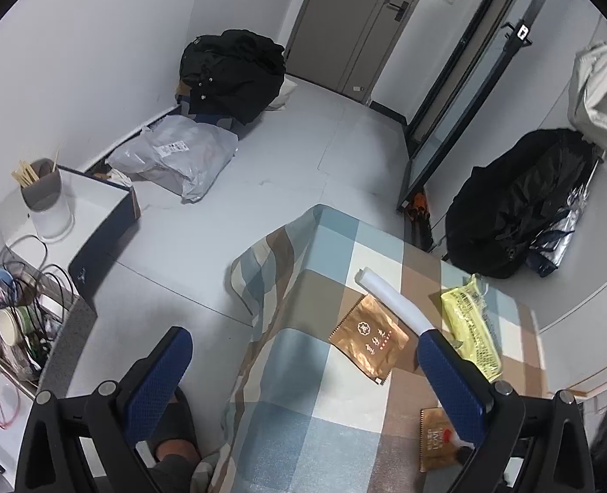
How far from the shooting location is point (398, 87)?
73.62 inches

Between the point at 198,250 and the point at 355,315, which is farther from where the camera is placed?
the point at 198,250

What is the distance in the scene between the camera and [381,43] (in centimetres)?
163.0

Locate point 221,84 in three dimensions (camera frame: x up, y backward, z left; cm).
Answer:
(55.0, -75.3, 27.3)

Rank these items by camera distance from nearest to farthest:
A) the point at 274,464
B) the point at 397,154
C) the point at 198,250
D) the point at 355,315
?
1. the point at 274,464
2. the point at 355,315
3. the point at 198,250
4. the point at 397,154

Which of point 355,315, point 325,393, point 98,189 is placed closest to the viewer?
point 325,393

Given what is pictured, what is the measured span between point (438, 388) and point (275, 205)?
84.7 cm

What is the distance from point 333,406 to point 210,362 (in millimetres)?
446

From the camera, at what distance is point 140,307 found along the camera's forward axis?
1.760ft

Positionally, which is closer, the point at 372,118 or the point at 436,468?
the point at 436,468

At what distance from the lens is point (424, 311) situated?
10.13 inches

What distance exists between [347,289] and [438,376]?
0.162 metres

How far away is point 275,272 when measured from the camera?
0.397 meters

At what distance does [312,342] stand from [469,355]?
180 mm

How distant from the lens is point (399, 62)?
5.596 feet

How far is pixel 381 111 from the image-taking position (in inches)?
80.93

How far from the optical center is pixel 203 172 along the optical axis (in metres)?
0.738

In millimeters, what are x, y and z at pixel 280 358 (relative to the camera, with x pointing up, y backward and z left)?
(-82, -184, 17)

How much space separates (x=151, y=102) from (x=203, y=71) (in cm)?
25.5

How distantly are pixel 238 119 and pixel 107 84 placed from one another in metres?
0.502

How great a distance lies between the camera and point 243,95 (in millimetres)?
828

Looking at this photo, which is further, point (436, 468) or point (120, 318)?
point (120, 318)

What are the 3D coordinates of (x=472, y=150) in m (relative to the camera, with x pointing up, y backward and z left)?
(0.378, -0.838, -0.652)
